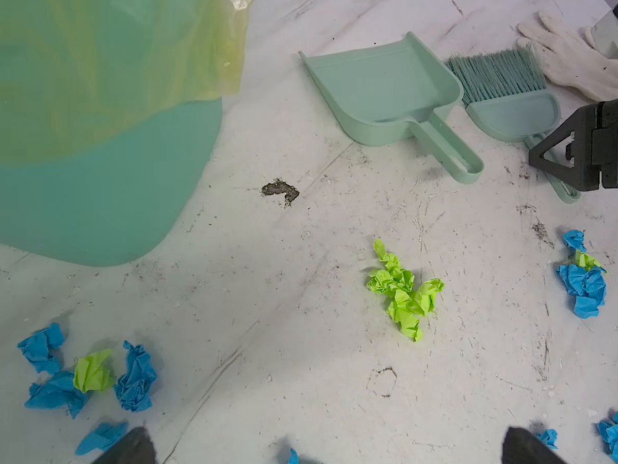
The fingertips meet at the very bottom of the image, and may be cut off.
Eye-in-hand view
The mint-green brush, left or right of the fingertips, and how much? (Unit: cm) Format: JSON Count right as positive. Answer: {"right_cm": 21.3}
How far to the side of the end effector does the mint green plastic dustpan at (390, 91) lie? (Unit: cm) Format: JSON Use signs: + is right. Answer: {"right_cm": 6.9}
The mint green plastic dustpan at (390, 91): does the gripper go up or down in its camera picture to point straight at it? Format: JSON Answer: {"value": "up"}
Am I supposed to move up or down in my camera frame to point at the mint-green brush? Format: JSON Answer: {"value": "up"}
